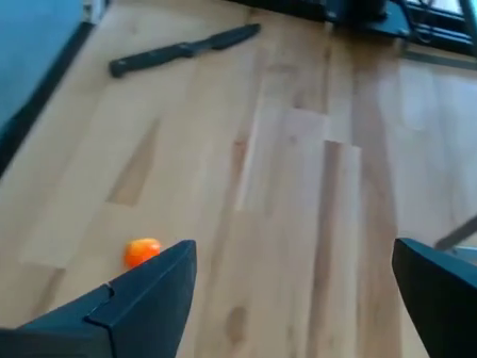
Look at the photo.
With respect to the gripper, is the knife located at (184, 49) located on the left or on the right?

Left.

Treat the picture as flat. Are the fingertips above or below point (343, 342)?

Above.

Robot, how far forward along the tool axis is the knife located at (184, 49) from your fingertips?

38.1 centimetres.

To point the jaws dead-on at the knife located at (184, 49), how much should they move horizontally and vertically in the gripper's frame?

11.9 centimetres to the left, then 7.2 centimetres up.

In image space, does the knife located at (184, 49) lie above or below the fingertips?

Above.

